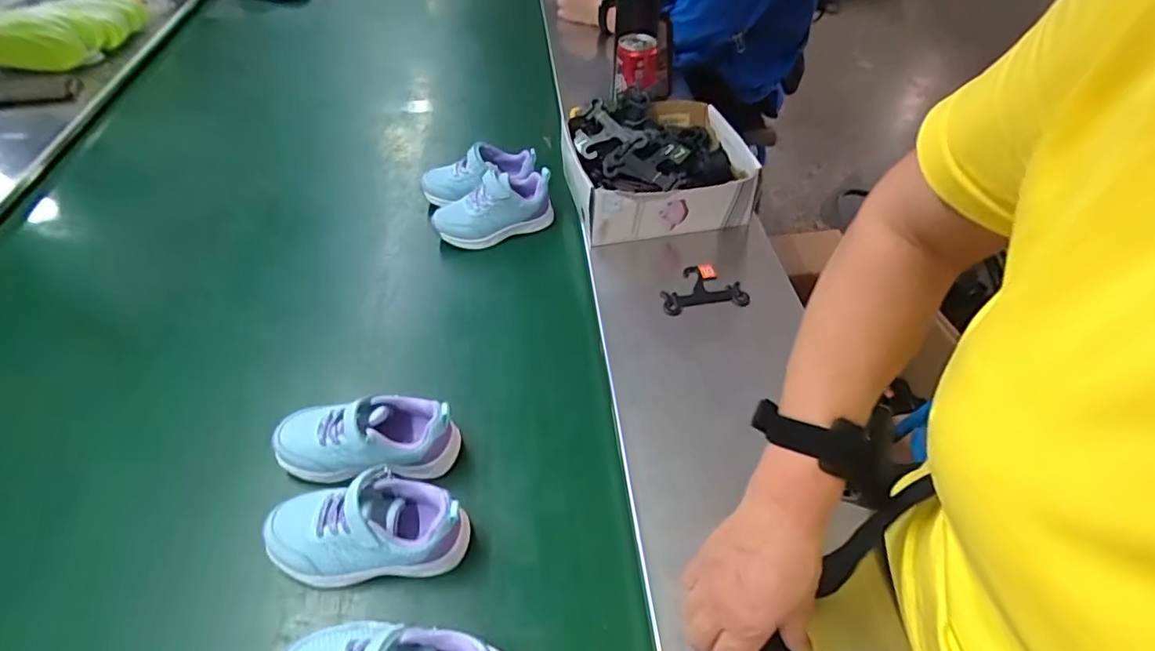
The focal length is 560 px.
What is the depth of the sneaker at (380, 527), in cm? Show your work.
Edge pixels: (263, 539), (468, 515)
Actual span parallel to the image plane ≈ 17.1 cm
Span in the image = √((468 - 263)² + (539 - 515)²) = 206 px
Depth = focal length · actual span / span in the image = 560 · 17.1 / 206 = 46.5 cm
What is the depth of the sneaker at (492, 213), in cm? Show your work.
Edge pixels: (431, 223), (548, 186)
Actual span parallel to the image plane ≈ 16.8 cm
Span in the image = √((548 - 431)² + (223 - 186)²) = 123 px
Depth = focal length · actual span / span in the image = 560 · 16.8 / 123 = 76.5 cm
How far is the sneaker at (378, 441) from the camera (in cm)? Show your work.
Edge pixels: (271, 443), (461, 434)
Actual span parallel to the image plane ≈ 17.7 cm
Span in the image = √((461 - 271)² + (443 - 434)²) = 190 px
Depth = focal length · actual span / span in the image = 560 · 17.7 / 190 = 52.2 cm
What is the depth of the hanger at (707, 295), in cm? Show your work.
Edge pixels: (662, 307), (749, 295)
Actual span parallel to the image plane ≈ 10.6 cm
Span in the image = √((749 - 662)² + (307 - 295)²) = 88 px
Depth = focal length · actual span / span in the image = 560 · 10.6 / 88 = 67.5 cm
